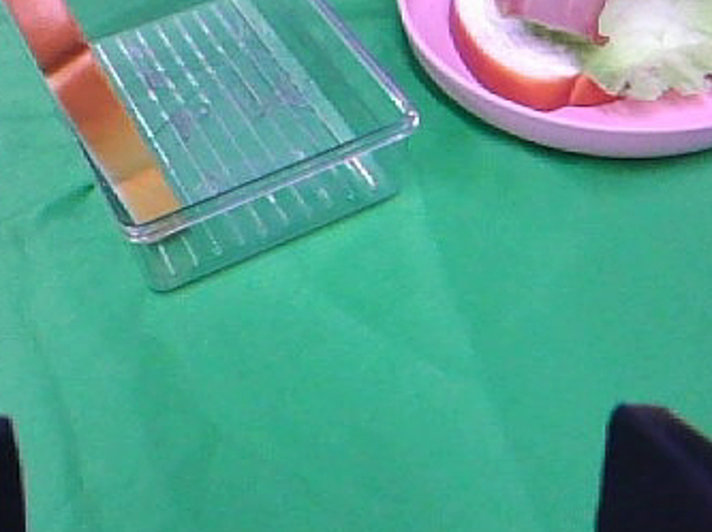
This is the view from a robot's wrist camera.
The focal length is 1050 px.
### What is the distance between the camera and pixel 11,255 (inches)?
I'd estimate 18.0 inches.

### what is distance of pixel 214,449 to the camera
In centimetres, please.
The depth is 39.8 centimetres.

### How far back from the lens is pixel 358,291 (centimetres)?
I'd estimate 44.2 centimetres.

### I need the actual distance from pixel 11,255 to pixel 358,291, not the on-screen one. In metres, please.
That's roughly 0.153 metres.

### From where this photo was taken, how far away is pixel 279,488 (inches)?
Close to 15.3 inches.

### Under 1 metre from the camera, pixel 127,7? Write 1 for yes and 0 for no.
1

